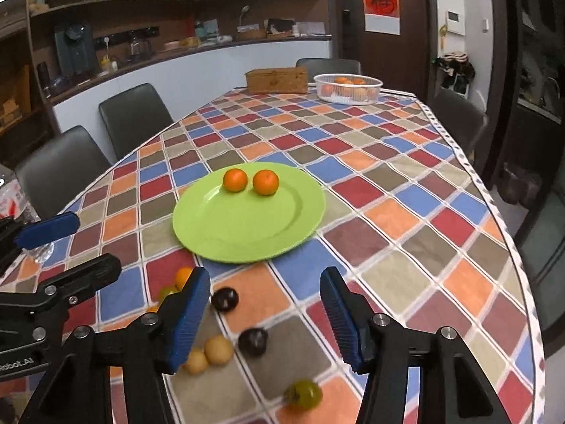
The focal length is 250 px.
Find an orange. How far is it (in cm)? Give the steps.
Position in the image: (264, 181)
Edge pixels: (252, 182), (279, 182)
Span in pixels = 279 - 252 = 27 px
True span ≈ 4.0 cm
Distance = focal length × true span / span in pixels = 250 × 4.0 / 27 = 37.0 cm
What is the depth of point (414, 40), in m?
1.58
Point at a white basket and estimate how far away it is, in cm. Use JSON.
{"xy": [331, 91], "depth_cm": 76.8}
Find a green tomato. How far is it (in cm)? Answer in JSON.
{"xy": [304, 395], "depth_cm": 14.6}
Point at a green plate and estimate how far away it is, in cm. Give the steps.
Position in the image: (224, 226)
Edge pixels: (173, 228), (324, 197)
Span in pixels = √((324 - 173)² + (228 - 197)²) = 154 px
True span ≈ 21.5 cm
Distance = focal length × true span / span in pixels = 250 × 21.5 / 154 = 34.9 cm
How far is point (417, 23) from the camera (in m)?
1.46
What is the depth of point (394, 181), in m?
0.39
